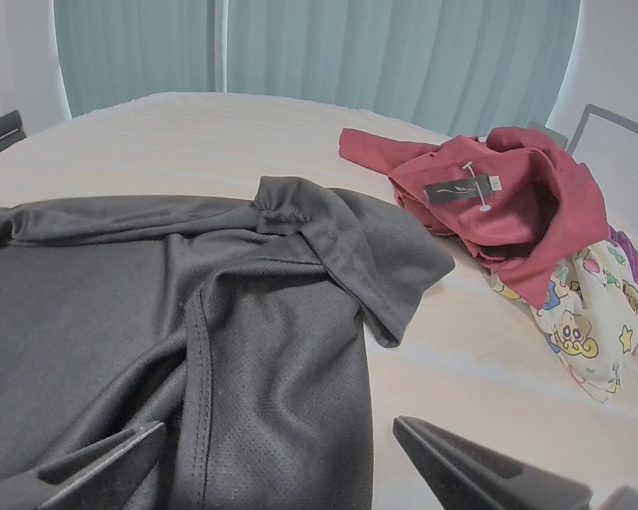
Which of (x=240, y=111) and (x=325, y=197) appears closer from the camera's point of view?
(x=325, y=197)

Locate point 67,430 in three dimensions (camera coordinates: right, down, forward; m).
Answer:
(-0.103, 0.069, 0.052)

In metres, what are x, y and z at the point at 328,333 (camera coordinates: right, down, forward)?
(0.005, 0.039, 0.121)

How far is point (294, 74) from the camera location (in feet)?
4.01

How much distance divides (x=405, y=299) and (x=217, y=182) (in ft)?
0.70

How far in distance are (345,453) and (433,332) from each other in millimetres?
92

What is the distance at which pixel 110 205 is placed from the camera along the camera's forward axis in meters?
0.18

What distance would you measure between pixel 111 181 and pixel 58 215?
87 millimetres

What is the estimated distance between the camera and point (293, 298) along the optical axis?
134mm

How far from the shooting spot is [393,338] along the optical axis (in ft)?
0.43

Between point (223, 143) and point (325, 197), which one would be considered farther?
point (223, 143)

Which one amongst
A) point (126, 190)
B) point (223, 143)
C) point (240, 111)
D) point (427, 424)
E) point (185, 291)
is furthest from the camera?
point (240, 111)

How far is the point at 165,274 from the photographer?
13.0cm

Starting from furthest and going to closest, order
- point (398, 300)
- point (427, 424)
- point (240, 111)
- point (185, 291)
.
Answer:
point (240, 111)
point (398, 300)
point (185, 291)
point (427, 424)

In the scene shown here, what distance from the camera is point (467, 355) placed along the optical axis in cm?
13.5

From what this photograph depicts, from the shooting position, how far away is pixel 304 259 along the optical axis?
147 millimetres

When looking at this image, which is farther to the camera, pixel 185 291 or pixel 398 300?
pixel 398 300

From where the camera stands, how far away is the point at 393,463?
0.08m

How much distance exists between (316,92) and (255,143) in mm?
1142

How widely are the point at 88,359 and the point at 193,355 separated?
56 millimetres

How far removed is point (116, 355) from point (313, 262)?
11.7 centimetres

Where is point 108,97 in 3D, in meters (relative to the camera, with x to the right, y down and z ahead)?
(-1.489, -1.290, 1.325)

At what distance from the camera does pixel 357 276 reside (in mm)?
145
